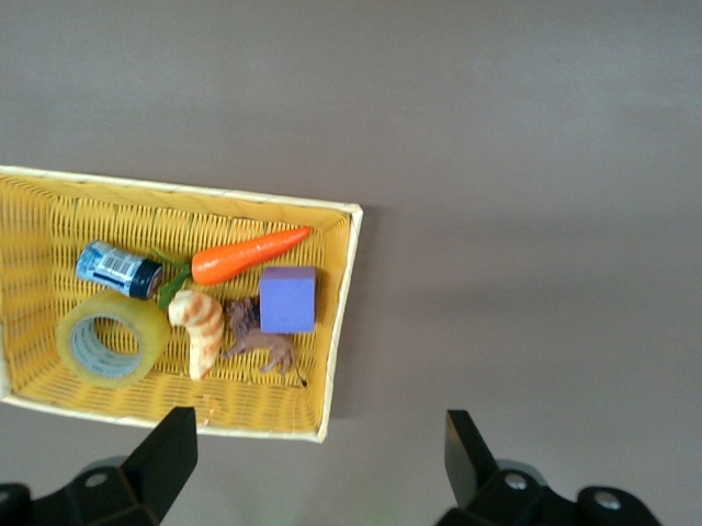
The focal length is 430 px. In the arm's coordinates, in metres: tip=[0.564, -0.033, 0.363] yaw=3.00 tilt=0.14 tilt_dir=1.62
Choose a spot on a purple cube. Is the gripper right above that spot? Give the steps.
Purple cube: pixel (286, 285)
Where the gripper would land: (333, 243)
Offset right in the image ≈ -0.052 m
Offset up in the image ≈ -0.039 m
Image right, in the arm's axes = (cos(yaw), sin(yaw)) = (cos(3.00), sin(3.00)) = (-0.990, 0.141)
Image up, in the arm's axes = (-sin(yaw), cos(yaw)) = (-0.141, -0.990)
Move = offset right × image right + offset up × image up = -0.052 × (-0.990, 0.141) + (-0.039) × (-0.141, -0.990) = (0.057, 0.031) m
Goal = tip + move = (0.564, -0.033) + (0.057, 0.031) = (0.621, -0.002) m
Length of the move = √(0.057² + 0.031²) = 0.065 m
Lined up (within 0.02 m)? 0.065 ≥ 0.02, so no
